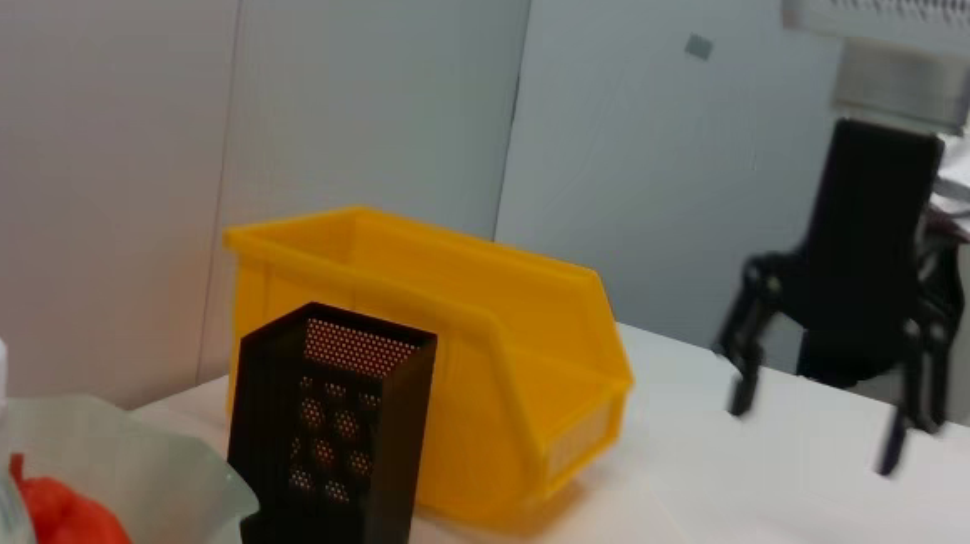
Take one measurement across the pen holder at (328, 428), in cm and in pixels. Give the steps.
Actual size ≈ 9.3 cm
Opposite edges: (233, 416), (421, 442)
Size in the image = √((421 − 233)² + (442 − 416)²) = 190 px
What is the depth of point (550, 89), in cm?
104.8
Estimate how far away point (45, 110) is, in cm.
52.5
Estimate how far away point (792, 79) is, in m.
1.10
